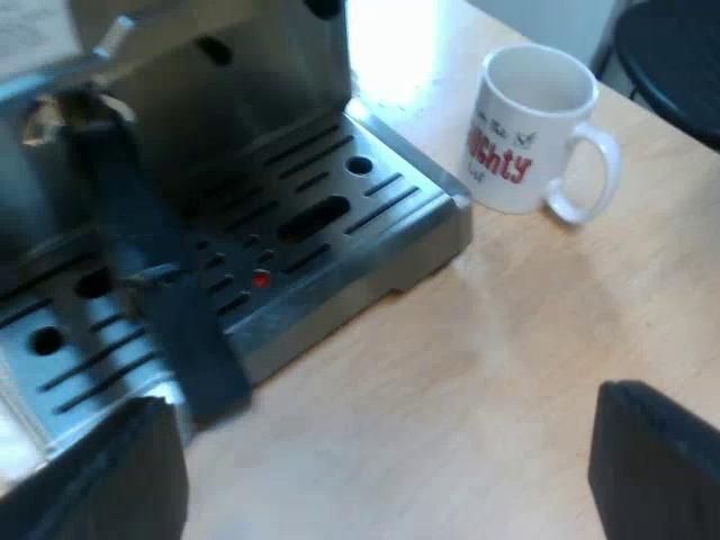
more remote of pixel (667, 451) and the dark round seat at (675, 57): the dark round seat at (675, 57)
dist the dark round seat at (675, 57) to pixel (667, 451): 44.6 in
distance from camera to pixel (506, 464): 15.4 in
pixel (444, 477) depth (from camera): 15.0 in
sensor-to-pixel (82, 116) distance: 9.5 in
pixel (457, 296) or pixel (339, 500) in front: pixel (339, 500)
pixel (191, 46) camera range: 14.5 in
